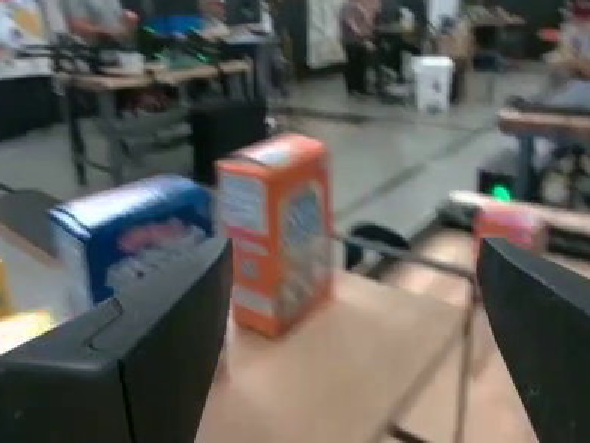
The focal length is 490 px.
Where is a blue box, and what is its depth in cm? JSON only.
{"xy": [139, 225], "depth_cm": 24.0}
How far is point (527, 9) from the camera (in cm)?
545.6
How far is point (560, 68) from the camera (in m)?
2.199
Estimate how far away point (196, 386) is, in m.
0.084
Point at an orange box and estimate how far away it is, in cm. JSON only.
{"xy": [273, 177], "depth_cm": 29.9}
